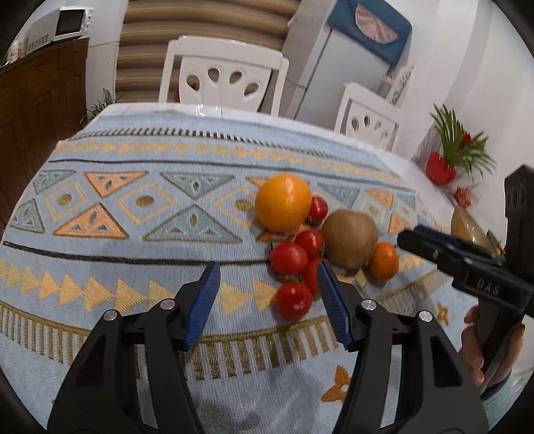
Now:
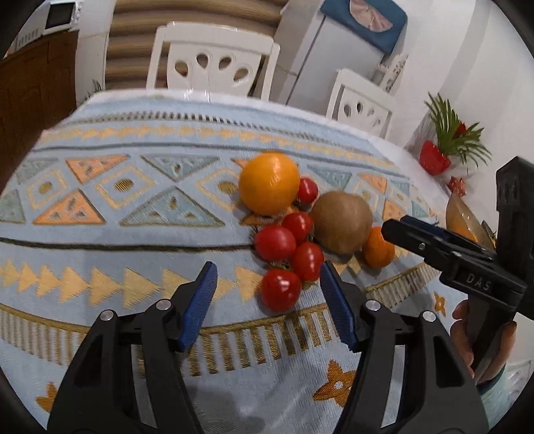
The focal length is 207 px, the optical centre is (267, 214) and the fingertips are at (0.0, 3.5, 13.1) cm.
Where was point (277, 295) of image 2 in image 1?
[290, 306]
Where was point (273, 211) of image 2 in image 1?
[286, 229]
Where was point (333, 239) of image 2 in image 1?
[341, 256]
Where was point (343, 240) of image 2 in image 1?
[350, 256]
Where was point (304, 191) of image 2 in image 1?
[315, 210]
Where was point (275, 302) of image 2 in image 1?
[288, 312]
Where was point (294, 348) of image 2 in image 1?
[305, 354]
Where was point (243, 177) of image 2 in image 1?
[259, 197]
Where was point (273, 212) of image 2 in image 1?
[287, 230]
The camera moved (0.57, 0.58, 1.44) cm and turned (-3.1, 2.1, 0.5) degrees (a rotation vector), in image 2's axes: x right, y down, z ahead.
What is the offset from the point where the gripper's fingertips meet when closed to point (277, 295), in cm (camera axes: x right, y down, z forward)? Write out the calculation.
Same point in image 1: (290, 306)
Lens distortion: small
Corrected for the turn = (290, 306) rotated by (3.1, -2.1, -0.5) degrees = (283, 292)
Disparity in x = 283 − 277 = 6 px, too small to triangulate
Depth by eye ≈ 12.3 cm
Right of the camera ≈ 0.6 cm
Down from the camera ≈ 5.1 cm
Offset = (right, down, depth) − fingertips = (0.6, 5.1, 12.3) − (0.0, 3.5, 13.1) = (0.6, 1.6, -0.8) cm
Between the fingers? maybe
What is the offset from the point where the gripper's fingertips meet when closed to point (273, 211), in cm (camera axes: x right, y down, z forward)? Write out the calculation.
Same point in image 1: (286, 229)
Lens distortion: small
Corrected for the turn = (286, 229) rotated by (3.1, -2.1, -0.5) degrees = (278, 218)
Disparity in y = 218 − 211 = 7 px, too small to triangulate
Depth by eye ≈ 17.2 cm
Right of the camera = (x − centre x) × depth ÷ focal length = (273 − 267) × 17.2 ÷ 207 = 0.5 cm
Down from the camera = (y − centre y) × depth ÷ focal length = (211 − 214) × 17.2 ÷ 207 = -0.2 cm
Offset = (right, down, depth) − fingertips = (0.5, -0.2, 17.2) − (0.0, 3.5, 13.1) = (0.5, -3.7, 4.1) cm
Between the fingers? no
